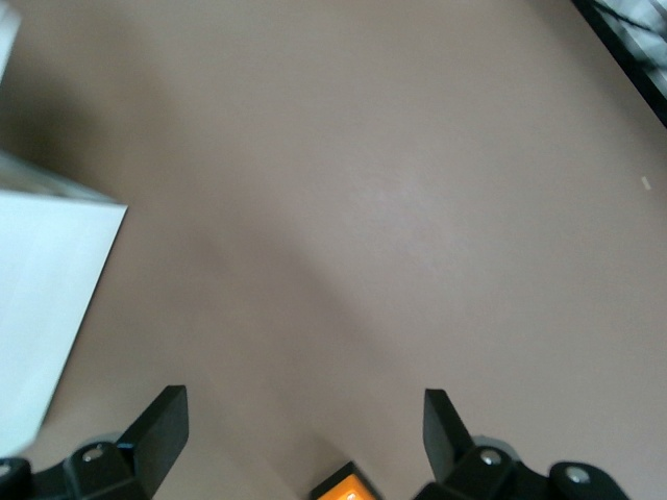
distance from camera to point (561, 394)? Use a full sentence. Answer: The camera's distance to point (561, 394) comes out to 51.7 centimeters.
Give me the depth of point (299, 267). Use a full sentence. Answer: Point (299, 267) appears at a camera distance of 52.5 centimeters.
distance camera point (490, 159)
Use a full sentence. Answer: Looking through the camera, point (490, 159) is about 50.3 centimeters away.
